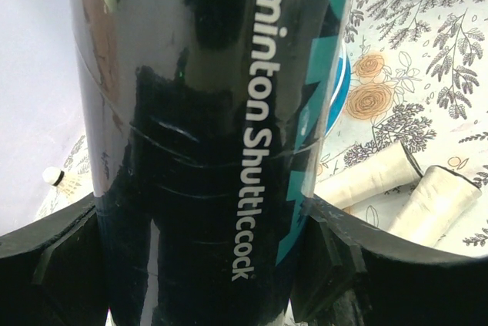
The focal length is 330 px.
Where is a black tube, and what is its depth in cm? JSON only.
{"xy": [203, 28], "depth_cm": 5.5}
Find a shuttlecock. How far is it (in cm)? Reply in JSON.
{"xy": [71, 183], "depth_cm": 50.6}
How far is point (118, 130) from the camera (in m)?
0.07
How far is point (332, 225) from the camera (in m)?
0.09
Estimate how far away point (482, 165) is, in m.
0.22
